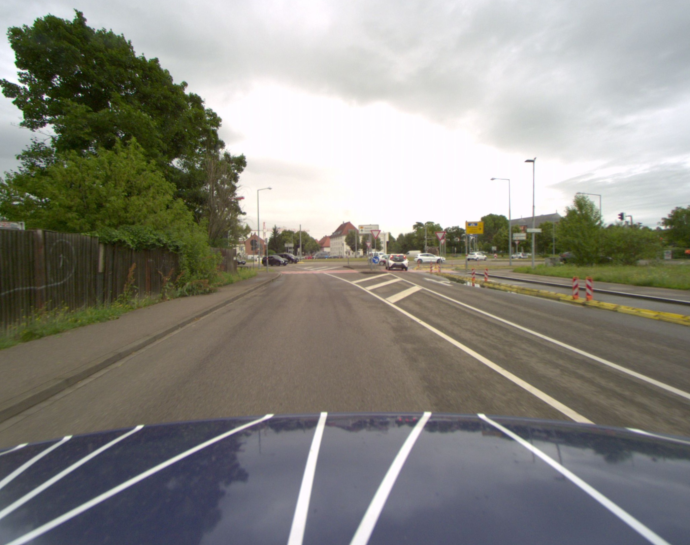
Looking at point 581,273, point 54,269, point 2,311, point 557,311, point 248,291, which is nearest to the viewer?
point 2,311

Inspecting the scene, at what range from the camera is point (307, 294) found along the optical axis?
13371 millimetres

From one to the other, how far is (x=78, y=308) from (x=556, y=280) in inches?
784

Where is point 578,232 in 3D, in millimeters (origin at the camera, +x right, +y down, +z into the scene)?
(19137, -3379, 26668)

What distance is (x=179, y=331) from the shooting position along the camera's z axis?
260 inches

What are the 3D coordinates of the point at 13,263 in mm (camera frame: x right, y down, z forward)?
(-6109, -159, 5214)

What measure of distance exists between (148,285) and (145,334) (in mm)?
4441

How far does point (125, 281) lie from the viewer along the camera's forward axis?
8.13 metres

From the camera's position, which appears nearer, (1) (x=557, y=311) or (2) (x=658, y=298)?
(1) (x=557, y=311)

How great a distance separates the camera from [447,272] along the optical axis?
25.4 m

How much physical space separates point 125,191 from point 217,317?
8206 millimetres

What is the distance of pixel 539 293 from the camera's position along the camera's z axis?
12.2 meters

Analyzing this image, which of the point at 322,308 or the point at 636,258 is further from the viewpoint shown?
the point at 636,258

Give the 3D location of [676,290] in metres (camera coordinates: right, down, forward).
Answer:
(11.99, 0.63, 12.11)

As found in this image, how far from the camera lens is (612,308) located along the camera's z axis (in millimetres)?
8936

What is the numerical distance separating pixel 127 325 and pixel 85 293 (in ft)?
4.31

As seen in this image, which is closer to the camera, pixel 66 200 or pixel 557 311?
pixel 557 311

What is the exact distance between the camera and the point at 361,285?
52.2 ft

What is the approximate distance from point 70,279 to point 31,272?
1.00m

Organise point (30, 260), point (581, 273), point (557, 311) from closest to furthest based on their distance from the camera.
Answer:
point (30, 260) → point (557, 311) → point (581, 273)

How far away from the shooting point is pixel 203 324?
763 cm

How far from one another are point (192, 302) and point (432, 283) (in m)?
11.7

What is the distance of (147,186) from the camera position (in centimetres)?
1328
